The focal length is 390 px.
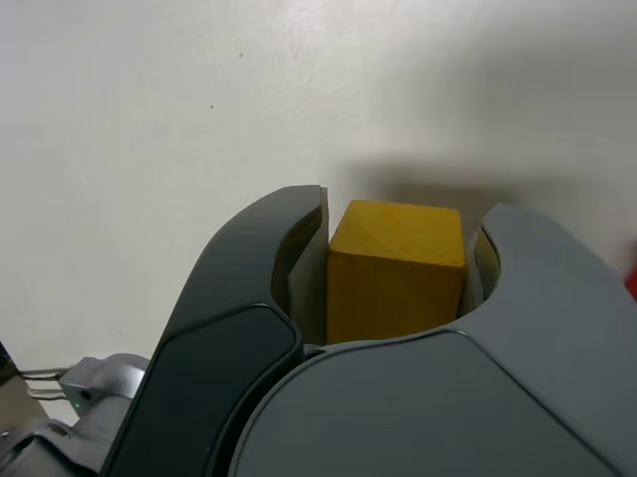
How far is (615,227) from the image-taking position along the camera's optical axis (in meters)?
0.179

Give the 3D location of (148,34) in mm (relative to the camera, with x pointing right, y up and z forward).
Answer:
(-87, 108, 202)

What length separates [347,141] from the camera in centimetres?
19.7

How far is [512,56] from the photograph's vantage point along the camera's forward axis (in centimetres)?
16.0

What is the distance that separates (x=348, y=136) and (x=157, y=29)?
114 mm

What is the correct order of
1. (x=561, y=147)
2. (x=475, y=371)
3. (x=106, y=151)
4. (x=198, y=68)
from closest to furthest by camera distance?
(x=475, y=371) < (x=561, y=147) < (x=198, y=68) < (x=106, y=151)

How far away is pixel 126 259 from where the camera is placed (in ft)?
0.937

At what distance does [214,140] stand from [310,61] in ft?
0.232

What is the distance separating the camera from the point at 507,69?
162 mm

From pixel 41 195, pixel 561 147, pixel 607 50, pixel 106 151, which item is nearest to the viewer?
pixel 607 50

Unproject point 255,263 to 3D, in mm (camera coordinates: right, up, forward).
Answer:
(-14, -6, 88)

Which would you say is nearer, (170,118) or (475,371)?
(475,371)

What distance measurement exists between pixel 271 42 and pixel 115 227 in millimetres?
172

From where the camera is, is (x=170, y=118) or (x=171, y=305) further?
(x=171, y=305)

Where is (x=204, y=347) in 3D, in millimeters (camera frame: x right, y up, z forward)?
(-20, -20, 71)

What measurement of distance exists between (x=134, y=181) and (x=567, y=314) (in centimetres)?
24.7

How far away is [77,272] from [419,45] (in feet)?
0.977

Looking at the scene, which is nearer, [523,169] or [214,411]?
[214,411]

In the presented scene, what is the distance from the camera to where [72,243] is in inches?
11.63

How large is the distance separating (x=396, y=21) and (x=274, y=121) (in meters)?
0.075

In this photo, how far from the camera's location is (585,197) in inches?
6.95

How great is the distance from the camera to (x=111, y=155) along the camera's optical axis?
24.5cm

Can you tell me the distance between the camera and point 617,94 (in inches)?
6.12
